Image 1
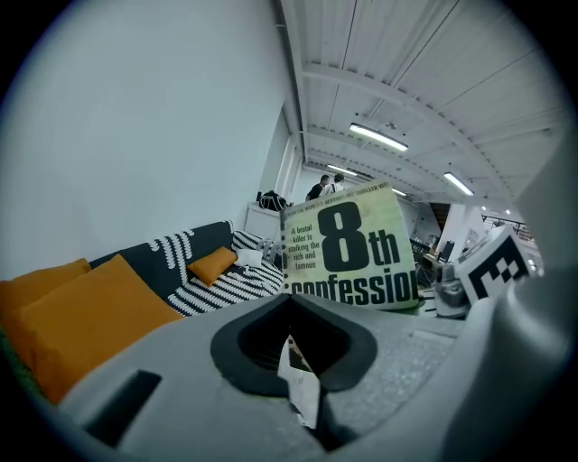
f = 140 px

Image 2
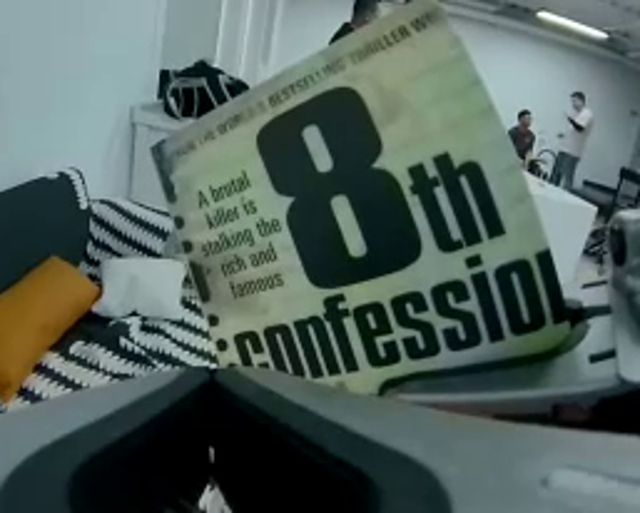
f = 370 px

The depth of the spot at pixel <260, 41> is 3.87 m.
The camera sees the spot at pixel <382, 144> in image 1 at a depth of 2.74 m.
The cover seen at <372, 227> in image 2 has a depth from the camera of 0.17 m.
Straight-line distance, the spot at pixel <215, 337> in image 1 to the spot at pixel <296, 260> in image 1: 0.15 m.
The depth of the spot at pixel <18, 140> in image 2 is 0.69 m.
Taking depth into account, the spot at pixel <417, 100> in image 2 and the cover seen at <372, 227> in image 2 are 0.06 m apart.
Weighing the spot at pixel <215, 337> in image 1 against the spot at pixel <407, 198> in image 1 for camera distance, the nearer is the spot at pixel <215, 337> in image 1.
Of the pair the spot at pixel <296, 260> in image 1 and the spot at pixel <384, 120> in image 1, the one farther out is the spot at pixel <384, 120> in image 1.
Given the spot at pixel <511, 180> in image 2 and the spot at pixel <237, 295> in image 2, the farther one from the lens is the spot at pixel <237, 295> in image 2.
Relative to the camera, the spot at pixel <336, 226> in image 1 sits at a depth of 0.17 m.
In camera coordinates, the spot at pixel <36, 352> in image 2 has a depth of 0.61 m.
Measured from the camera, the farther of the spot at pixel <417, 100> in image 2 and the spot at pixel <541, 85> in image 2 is the spot at pixel <541, 85> in image 2.
